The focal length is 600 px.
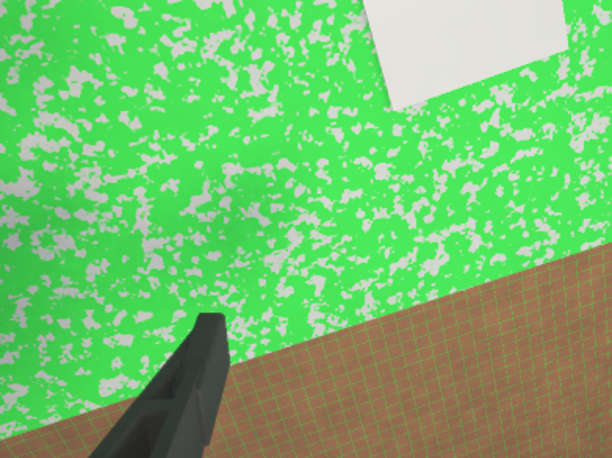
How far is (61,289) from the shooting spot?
1.092 feet

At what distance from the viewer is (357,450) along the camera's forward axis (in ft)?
4.382

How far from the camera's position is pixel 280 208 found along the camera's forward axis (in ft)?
1.080

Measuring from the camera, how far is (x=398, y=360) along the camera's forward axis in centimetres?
124.1

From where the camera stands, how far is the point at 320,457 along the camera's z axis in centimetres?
132.6

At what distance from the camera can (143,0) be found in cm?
27.2

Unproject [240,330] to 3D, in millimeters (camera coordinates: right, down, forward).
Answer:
(-38, 59, 361)

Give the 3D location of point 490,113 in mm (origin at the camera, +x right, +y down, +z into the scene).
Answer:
(102, -64, 321)

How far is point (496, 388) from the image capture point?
131.9 centimetres

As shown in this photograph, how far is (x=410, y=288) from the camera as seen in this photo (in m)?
0.366

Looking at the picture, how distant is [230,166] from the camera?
31.4cm
